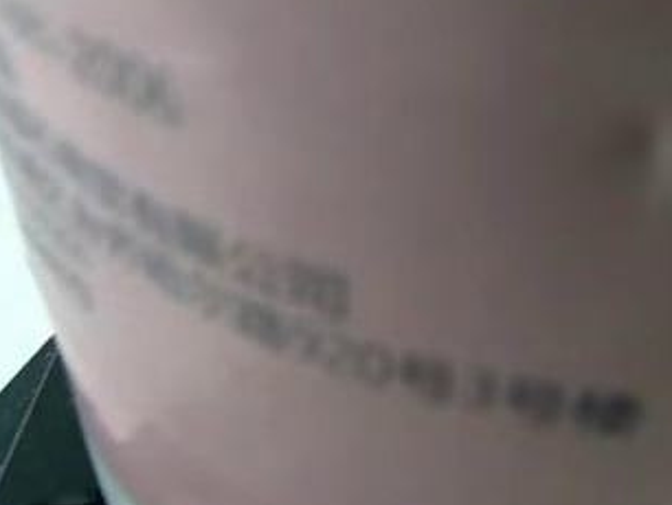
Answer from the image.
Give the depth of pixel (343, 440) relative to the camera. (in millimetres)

About 59 millimeters.

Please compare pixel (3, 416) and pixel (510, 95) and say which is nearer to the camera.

Pixel (510, 95).

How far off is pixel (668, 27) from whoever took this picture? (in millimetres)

About 48 millimeters.

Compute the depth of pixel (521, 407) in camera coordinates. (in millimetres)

About 55 millimeters.

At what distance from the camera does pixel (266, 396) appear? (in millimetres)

About 60 millimeters.

